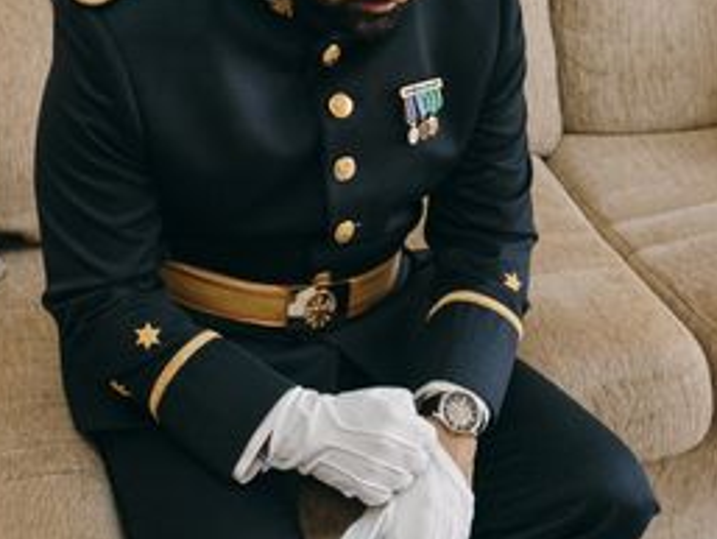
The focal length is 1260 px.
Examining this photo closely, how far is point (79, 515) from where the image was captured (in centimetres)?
125

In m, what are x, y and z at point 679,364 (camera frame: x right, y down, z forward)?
(0.37, 0.11, 1.50)

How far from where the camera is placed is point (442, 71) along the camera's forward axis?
135cm

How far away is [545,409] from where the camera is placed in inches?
54.9

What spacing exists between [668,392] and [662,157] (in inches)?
22.6

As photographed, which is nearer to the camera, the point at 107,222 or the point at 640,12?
the point at 107,222

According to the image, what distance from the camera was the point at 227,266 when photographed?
4.50 feet

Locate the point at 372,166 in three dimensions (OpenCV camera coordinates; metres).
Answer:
(0.01, -0.11, 1.32)

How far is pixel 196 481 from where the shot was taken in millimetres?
1269

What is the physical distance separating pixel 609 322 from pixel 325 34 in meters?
0.53

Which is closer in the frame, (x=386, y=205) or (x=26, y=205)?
(x=386, y=205)

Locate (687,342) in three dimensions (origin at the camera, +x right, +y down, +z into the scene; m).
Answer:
(0.39, 0.09, 1.53)

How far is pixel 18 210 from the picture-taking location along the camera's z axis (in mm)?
1665

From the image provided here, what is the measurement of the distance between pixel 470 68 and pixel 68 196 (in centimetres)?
45

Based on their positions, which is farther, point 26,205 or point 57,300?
point 26,205

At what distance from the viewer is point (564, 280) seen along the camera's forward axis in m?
1.63

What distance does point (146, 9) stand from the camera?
123cm

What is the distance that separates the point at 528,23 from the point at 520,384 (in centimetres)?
70

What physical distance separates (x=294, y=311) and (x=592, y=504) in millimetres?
376

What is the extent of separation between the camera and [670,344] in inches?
59.5

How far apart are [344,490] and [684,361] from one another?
481 millimetres
